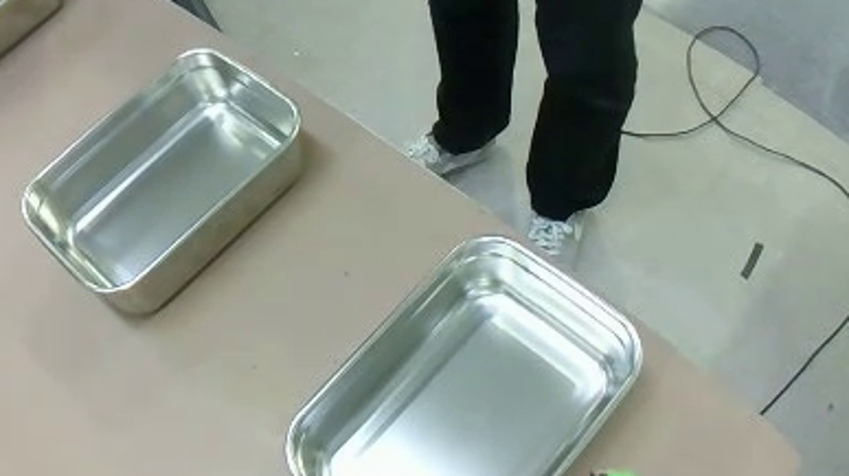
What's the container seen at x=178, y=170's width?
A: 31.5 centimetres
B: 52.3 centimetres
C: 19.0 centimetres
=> C
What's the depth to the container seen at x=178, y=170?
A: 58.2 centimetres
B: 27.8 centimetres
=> A
